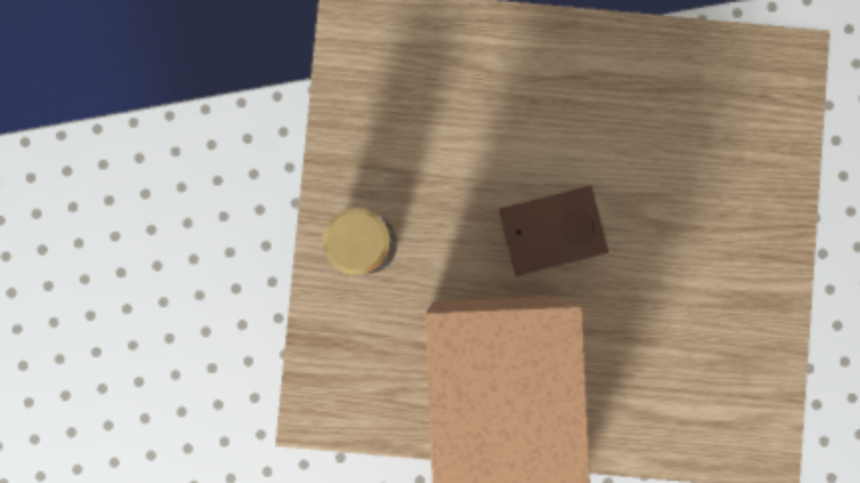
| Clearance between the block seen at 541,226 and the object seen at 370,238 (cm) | 9 cm |
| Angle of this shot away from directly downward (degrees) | 2° |
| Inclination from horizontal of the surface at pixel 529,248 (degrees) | 0° |
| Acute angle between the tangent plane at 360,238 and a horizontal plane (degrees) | 0° |
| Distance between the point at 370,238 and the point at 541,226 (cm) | 17 cm |
